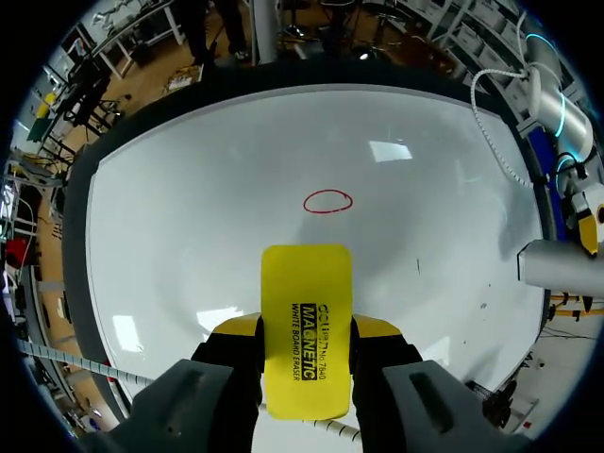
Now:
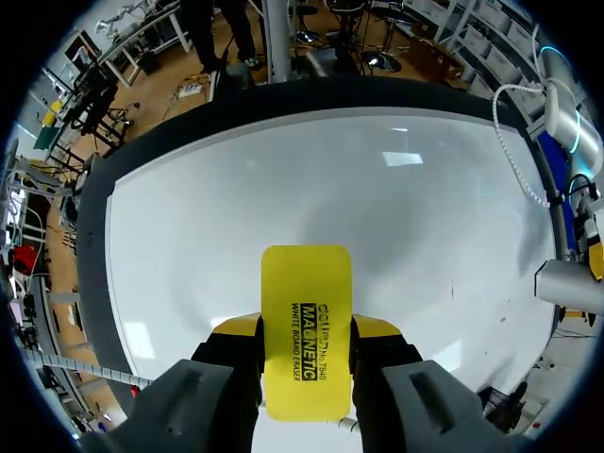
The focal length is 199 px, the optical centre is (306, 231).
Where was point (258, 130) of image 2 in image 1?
[223, 108]
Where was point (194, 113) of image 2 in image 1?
[172, 97]
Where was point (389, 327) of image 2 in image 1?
on the gripper
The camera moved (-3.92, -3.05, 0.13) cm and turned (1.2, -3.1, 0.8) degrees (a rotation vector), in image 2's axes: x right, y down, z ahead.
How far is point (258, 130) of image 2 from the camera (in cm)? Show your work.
Same point in image 1: (223, 108)
Lens distortion: too large to triangulate
Depth ≈ 20.5 cm
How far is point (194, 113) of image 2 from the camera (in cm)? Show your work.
Same point in image 1: (172, 97)
Lens distortion: too large to triangulate
Depth ≈ 22.1 cm
